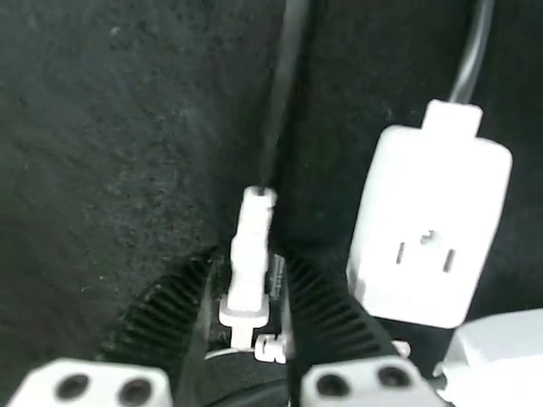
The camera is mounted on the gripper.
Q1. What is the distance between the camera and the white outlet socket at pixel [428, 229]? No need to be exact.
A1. Approximately 9 cm.

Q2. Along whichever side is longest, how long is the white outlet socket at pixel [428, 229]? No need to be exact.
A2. Approximately 6 cm.

